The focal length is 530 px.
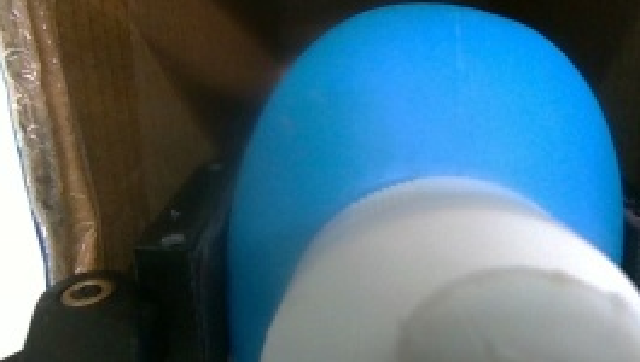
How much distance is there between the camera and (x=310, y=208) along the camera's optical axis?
7.1 cm

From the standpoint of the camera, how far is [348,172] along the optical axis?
0.070m

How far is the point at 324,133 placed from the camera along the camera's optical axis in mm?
72

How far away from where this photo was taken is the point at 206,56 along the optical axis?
0.370 feet

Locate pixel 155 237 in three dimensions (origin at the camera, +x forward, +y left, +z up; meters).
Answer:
(0.072, 0.022, -0.008)

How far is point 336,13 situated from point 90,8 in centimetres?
16.0

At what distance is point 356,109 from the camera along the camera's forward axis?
0.071 m

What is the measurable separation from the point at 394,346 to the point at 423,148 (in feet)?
0.092

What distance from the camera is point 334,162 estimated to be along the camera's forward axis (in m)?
0.071

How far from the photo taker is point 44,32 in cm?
6.9

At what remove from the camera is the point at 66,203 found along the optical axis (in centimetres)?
7.2

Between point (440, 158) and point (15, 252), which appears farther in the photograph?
point (15, 252)

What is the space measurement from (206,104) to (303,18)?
131 millimetres

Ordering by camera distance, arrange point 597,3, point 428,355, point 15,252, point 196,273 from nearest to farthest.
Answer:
point 428,355, point 196,273, point 597,3, point 15,252

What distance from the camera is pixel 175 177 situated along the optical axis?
0.091 meters

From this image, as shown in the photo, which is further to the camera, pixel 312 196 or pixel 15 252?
pixel 15 252

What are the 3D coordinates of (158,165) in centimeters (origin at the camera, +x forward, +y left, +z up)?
(8.5, 2.6, 0.3)

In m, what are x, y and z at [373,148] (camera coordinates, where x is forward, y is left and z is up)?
(0.070, -0.007, 0.004)

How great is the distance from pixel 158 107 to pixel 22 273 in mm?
247

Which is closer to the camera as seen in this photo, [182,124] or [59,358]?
[59,358]

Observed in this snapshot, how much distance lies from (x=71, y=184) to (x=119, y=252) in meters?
0.012

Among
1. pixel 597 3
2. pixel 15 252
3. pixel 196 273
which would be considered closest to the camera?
pixel 196 273

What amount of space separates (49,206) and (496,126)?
6.0 cm
